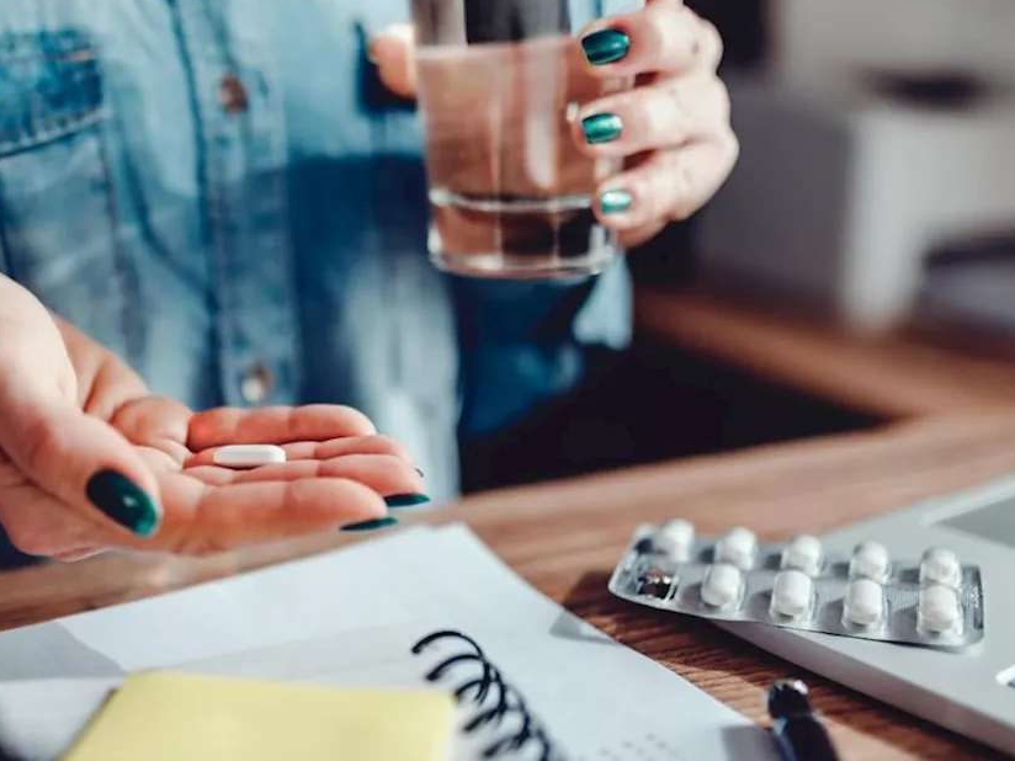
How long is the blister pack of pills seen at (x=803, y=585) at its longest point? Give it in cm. Approximately 9.1 centimeters
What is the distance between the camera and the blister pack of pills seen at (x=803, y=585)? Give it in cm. Approximately 42.3 centimeters
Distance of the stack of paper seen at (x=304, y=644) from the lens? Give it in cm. Approximately 42.5 centimeters
